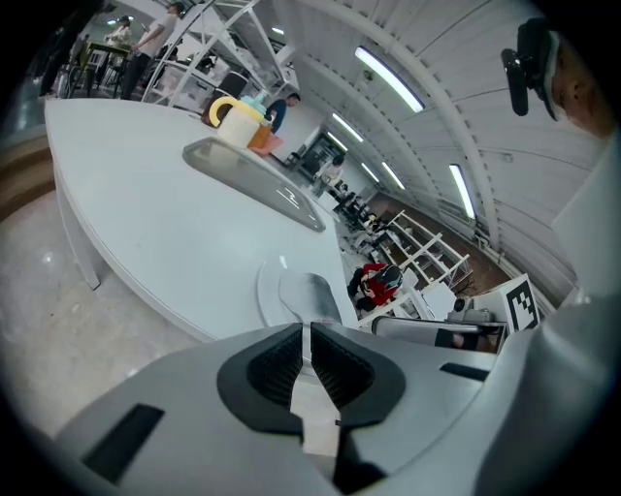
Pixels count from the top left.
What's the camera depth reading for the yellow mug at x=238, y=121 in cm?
35.2
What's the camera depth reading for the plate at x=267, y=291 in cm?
14.1
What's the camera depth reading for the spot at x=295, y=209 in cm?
35.6
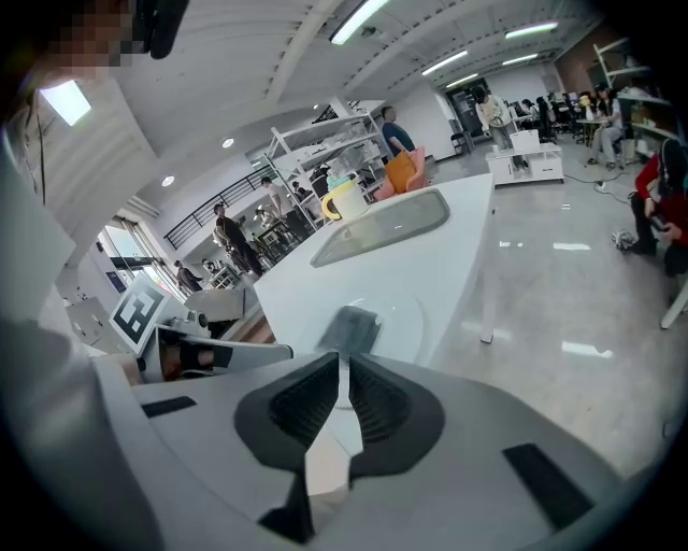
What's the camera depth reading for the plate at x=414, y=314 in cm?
15.6
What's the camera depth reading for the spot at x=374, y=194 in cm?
213.1
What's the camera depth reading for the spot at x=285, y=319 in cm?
30.8
